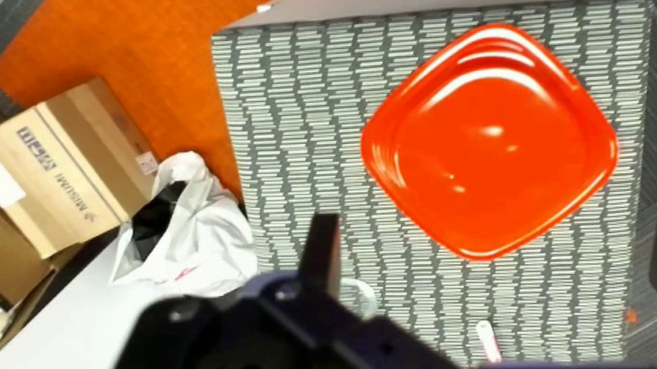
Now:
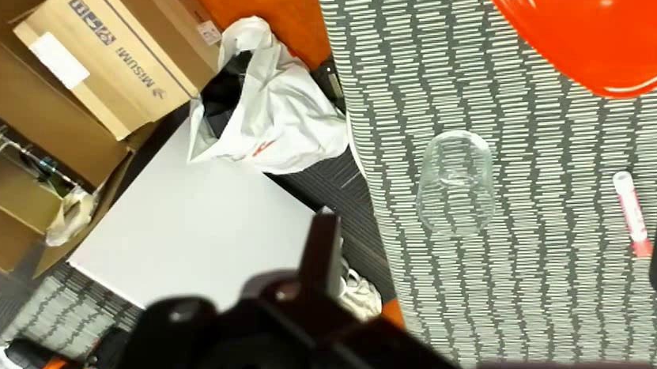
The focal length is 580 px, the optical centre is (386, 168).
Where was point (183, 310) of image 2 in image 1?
on the gripper
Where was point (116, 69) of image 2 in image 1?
[52, 192]
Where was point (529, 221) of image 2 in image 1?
hidden
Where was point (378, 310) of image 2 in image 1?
out of view
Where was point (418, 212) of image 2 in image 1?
hidden
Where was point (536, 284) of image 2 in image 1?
out of view
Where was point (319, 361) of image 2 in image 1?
on the gripper
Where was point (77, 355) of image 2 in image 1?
out of view
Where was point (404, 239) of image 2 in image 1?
out of view
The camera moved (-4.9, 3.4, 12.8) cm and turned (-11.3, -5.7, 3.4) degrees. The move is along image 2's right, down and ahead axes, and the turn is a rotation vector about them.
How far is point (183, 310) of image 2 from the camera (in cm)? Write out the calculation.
Match in image 1: it moves with the camera, so can't triangulate
Estimated depth ≈ 10.6 cm
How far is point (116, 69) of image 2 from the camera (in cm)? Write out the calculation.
Match in image 1: (52, 192)
Lens distortion: small
Corrected for the turn = (52, 192) rotated by (11.3, 5.7, -3.4) degrees = (121, 96)
Disparity in y = 96 - 69 = 27 px
Pixels from centre = 96 - 168 = -72 px
Depth = (focal length × move down - pixels from centre × move ahead) / disparity = (580 × 3.4 - (-72) × 12.8) / 27 = (1972 - (-921.6)) / 27 = 2893.6 / 27 = 107.2 cm
